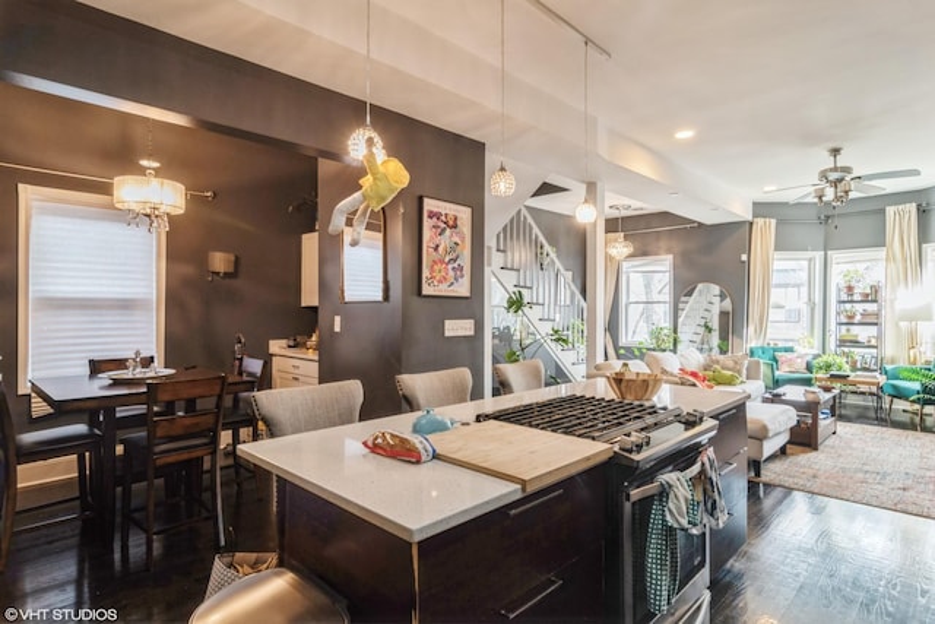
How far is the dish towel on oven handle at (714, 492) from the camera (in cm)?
174.2
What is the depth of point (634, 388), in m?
2.291
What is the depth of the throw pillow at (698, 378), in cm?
518.8
